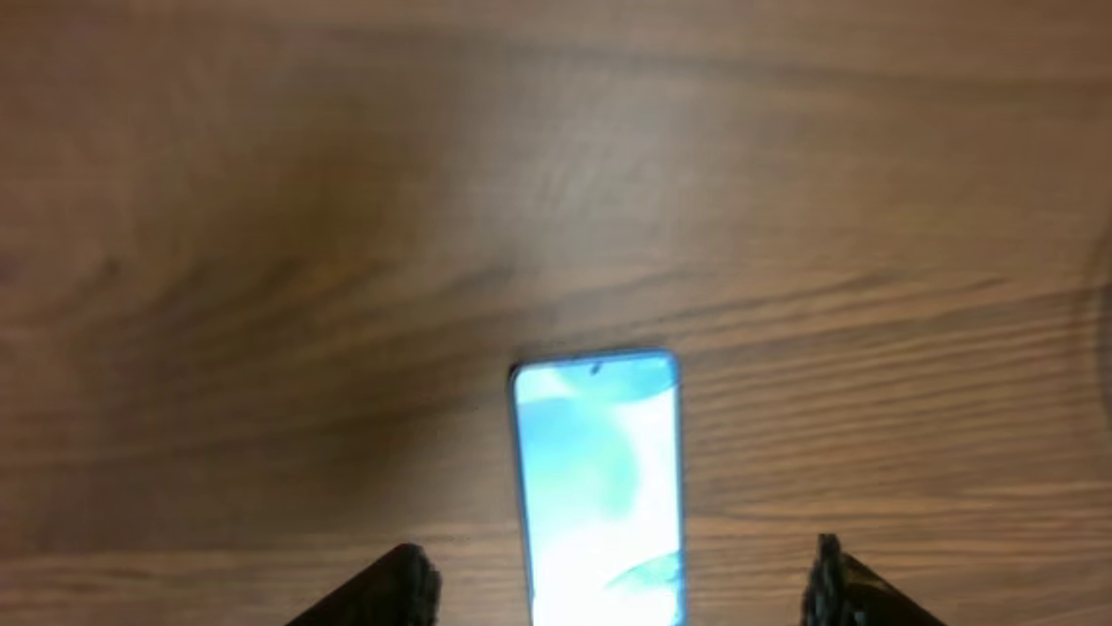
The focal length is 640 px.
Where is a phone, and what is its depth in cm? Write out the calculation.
Pixel: (595, 401)
Edge pixels: (521, 518), (682, 504)
Span in the image = sqrt((682 - 521)**2 + (518 - 504)**2) = 162 px
Actual span ~ 7.5 cm
Depth = focal length * actual span / span in the image = 640 * 7.5 / 162 = 29.6 cm
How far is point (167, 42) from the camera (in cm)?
22.7
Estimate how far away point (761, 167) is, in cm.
28.7
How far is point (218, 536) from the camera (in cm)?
26.8
